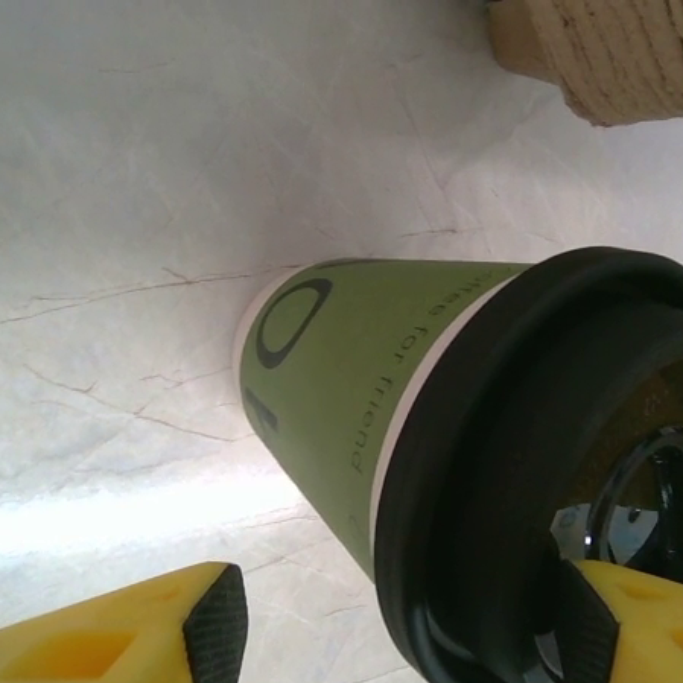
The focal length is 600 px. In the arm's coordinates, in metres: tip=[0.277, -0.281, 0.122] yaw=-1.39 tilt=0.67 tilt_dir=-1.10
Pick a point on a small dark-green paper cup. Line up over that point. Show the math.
Small dark-green paper cup: at (358, 365)
Spot straight below the gripper: (397, 593)
Error right in the image: about 0.011 m (measured in the arm's xy plane; from this camera angle, the point appears left of the landing spot)
Error up in the image: about 0.029 m
Image right, in the arm's axes = (cos(yaw), sin(yaw)) = (cos(-1.39), sin(-1.39)) = (0.180, -0.984)
Image up, in the arm's axes = (-sin(yaw), cos(yaw)) = (0.984, 0.180)
Move = error right * image right + error up * image up = 0.011 * (0.180, -0.984) + 0.029 * (0.984, 0.180) = (0.031, -0.006) m
New position = tip + move = (0.277, -0.281) + (0.031, -0.006) = (0.308, -0.287) m
Length of the move = sqrt(0.031^2 + (-0.006)^2) = 0.032 m
Lined up before moving (within 0.02 m)? 0.032 >= 0.02, so no
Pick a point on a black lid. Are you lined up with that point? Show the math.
Black lid: at (525, 457)
Spot straight below the gripper: (397, 593)
Error right in the image: about 0.013 m
Error up in the image: about 0.024 m
Image right, in the arm's axes = (cos(yaw), sin(yaw)) = (cos(-1.39), sin(-1.39)) = (0.180, -0.984)
Image up, in the arm's axes = (-sin(yaw), cos(yaw)) = (0.984, 0.180)
Move = error right * image right + error up * image up = 0.013 * (0.180, -0.984) + 0.024 * (0.984, 0.180) = (0.026, -0.008) m
New position = tip + move = (0.277, -0.281) + (0.026, -0.008) = (0.303, -0.289) m
Length of the move = sqrt(0.026^2 + (-0.008)^2) = 0.027 m
Lined up (within 0.02 m)? 0.027 >= 0.02, so no
